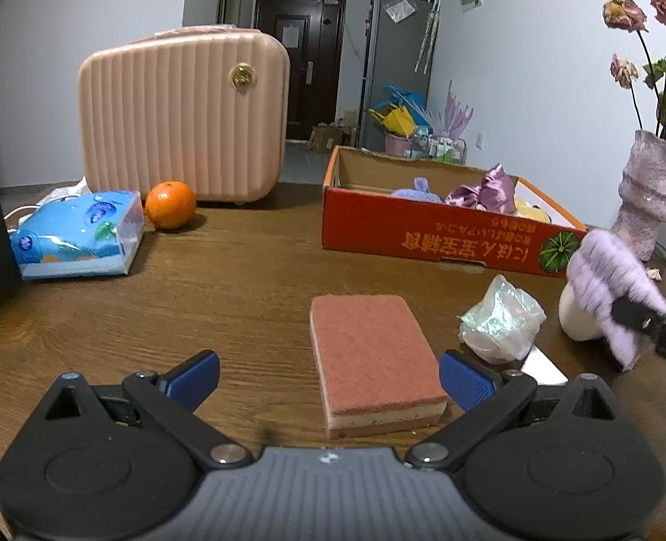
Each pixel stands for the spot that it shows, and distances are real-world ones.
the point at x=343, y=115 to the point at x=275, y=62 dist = 444 cm
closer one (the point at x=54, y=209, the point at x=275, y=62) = The point at x=54, y=209
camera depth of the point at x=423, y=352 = 21 cm
